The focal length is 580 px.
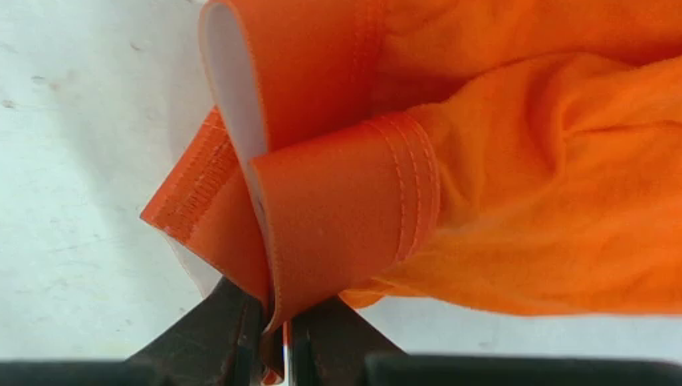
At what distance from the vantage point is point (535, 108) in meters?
0.111

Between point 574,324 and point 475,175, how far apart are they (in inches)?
4.04

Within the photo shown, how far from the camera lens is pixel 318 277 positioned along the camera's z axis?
0.095 metres

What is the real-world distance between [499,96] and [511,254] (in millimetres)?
39

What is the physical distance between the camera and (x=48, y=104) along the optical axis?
0.133 m

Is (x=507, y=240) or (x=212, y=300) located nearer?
(x=212, y=300)

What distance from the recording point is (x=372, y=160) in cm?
9.4

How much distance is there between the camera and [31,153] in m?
0.141

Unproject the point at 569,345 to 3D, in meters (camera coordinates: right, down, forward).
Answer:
(0.074, 0.050, 0.194)

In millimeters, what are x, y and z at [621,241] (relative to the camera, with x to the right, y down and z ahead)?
(61, 11, 133)

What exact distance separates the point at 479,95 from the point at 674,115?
4.0cm

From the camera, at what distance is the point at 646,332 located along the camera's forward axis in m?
0.193

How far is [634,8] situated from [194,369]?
0.101 metres

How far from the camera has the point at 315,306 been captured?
0.337 feet

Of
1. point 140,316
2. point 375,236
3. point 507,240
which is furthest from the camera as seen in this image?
point 140,316

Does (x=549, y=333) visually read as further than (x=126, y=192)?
Yes

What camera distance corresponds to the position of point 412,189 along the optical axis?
0.097m

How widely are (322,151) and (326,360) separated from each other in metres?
0.033

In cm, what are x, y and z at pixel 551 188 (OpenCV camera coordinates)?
(4.1, -0.1, 11.7)

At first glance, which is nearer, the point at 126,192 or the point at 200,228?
the point at 200,228

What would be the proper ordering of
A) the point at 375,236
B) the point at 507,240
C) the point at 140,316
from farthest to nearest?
the point at 140,316
the point at 507,240
the point at 375,236

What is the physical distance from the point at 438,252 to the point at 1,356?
153 millimetres

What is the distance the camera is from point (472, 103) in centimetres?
10.7
